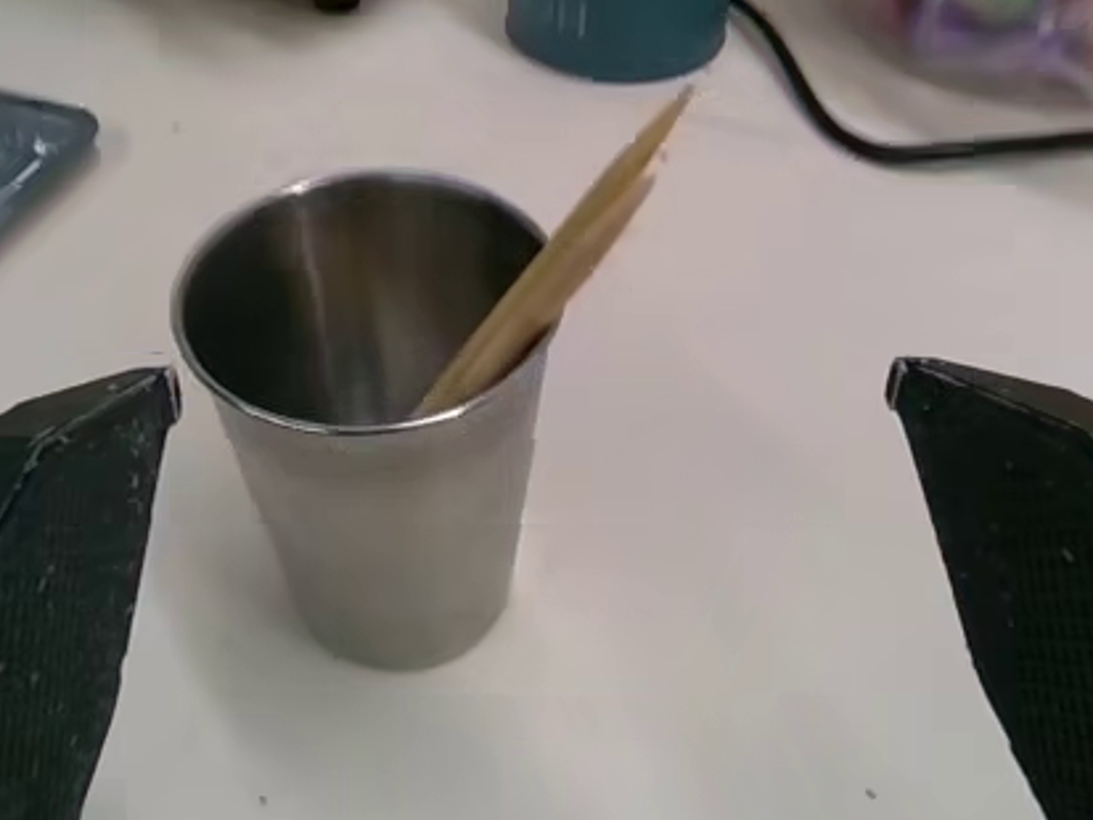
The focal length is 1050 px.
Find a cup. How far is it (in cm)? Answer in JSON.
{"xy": [371, 448], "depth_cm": 16.2}
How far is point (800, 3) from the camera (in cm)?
42.9
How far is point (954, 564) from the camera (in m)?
0.094
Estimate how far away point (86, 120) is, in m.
0.353
